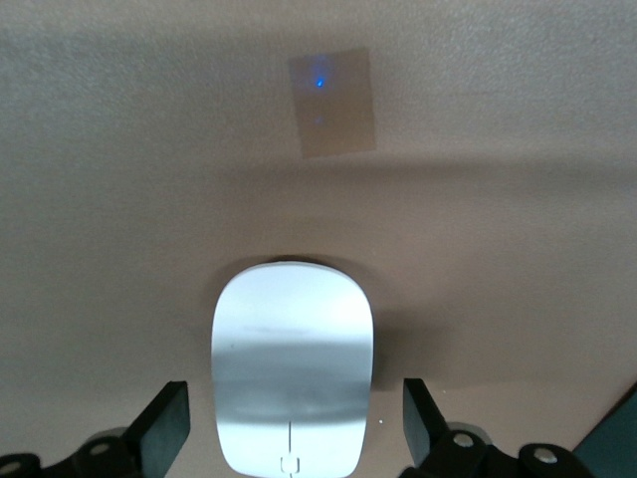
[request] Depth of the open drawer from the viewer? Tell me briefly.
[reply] I don't see the open drawer anywhere in the frame.
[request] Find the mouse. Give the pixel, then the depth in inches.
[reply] 294,368, 5.8 in
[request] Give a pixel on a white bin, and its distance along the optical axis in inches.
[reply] I can't tell, because I don't see any white bin.
